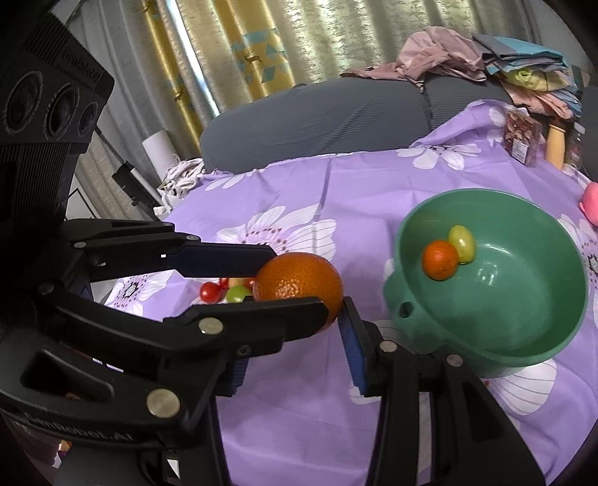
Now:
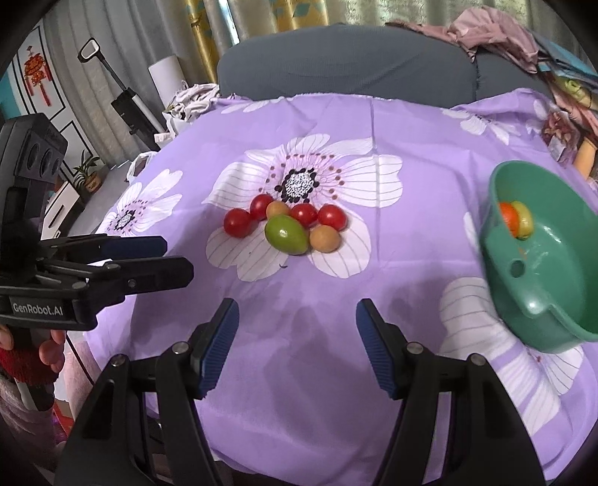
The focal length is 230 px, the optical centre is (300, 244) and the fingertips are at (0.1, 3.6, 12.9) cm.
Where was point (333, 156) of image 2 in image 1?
[280, 230]
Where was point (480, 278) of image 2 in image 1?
[390, 319]
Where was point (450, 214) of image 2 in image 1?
[374, 263]
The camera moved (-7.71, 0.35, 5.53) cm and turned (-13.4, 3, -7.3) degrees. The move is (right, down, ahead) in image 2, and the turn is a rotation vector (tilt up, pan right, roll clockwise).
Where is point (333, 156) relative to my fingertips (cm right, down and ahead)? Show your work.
Same point in image 1: (280, 230)
Lens distortion: small
Without the rotation = (280, 230) rotated by (13.4, -3, 7.3) degrees = (272, 171)
Shift in x = 272 − 333 = -61 px
Pixels from centre = 272 − 300 = -28 px
Depth = (focal length × move right − pixels from centre × move ahead) ÷ shift = (230 × (-7.71) − (-28) × 5.53) ÷ (-61) = (-1773.3 − (-154.84)) ÷ (-61) = -1618.46 ÷ (-61) = 26.5 cm
Right of the camera ≈ 4.1 cm
Down from the camera ≈ -10.8 cm
From the fingertips = (right, down, depth) − fingertips = (4.1, -10.8, 26.5) − (0.1, 3.6, 12.9) = (4.0, -14.4, 13.6) cm
Between the fingers? no
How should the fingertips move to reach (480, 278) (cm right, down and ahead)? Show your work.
Same point in image 1: (390, 319)
Lens distortion: too large to triangulate
Depth ≈ 13.4 cm
Right of the camera ≈ 13.8 cm
Down from the camera ≈ 2.6 cm
From the fingertips = (right, down, depth) − fingertips = (13.8, 2.6, 13.4) − (0.1, 3.6, 12.9) = (13.7, -1.0, 0.5) cm
Between the fingers? no
